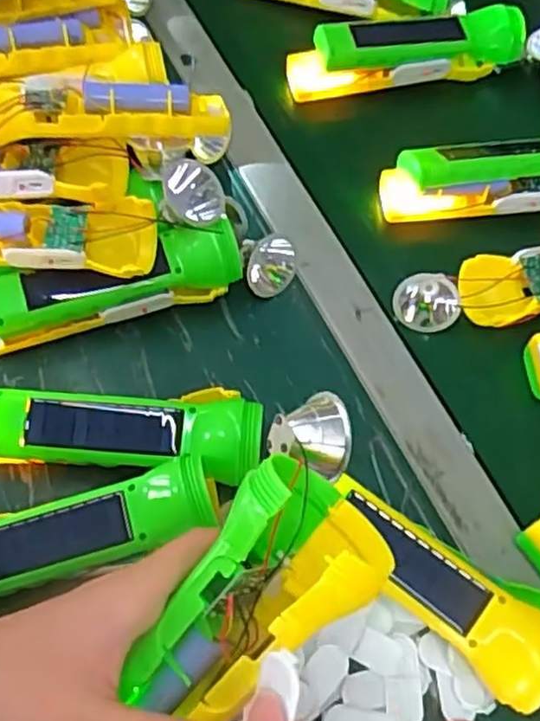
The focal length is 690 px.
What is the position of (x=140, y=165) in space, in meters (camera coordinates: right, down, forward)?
(-0.083, -0.125, 0.446)

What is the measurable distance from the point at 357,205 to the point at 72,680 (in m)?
0.397

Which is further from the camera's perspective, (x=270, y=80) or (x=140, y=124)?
(x=270, y=80)

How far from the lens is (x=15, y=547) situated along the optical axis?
1.220ft

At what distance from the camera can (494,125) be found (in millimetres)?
626

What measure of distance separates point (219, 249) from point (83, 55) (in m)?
0.157

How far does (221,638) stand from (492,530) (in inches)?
8.78

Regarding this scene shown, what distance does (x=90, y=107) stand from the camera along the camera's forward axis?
424mm

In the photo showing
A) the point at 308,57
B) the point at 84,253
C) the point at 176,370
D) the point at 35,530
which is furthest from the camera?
the point at 308,57

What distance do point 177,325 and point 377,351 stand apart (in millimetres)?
139

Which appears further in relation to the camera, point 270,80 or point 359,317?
point 270,80

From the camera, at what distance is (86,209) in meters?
0.431

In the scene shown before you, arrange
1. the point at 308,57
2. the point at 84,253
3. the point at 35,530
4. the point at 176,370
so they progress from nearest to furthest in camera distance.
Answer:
the point at 35,530
the point at 84,253
the point at 176,370
the point at 308,57

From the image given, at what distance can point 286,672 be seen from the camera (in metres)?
0.239

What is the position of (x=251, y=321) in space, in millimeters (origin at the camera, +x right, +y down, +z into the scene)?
(-14, -27, 487)

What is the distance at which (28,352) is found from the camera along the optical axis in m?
0.459

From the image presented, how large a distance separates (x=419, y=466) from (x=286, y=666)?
0.744ft

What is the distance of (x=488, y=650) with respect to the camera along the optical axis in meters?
0.366

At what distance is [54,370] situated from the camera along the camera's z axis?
45.8 cm

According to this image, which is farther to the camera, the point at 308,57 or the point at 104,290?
the point at 308,57

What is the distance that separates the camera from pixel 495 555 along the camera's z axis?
429 mm

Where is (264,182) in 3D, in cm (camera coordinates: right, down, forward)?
(-0.5, -13.5, 53.2)

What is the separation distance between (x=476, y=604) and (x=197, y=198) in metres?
0.291
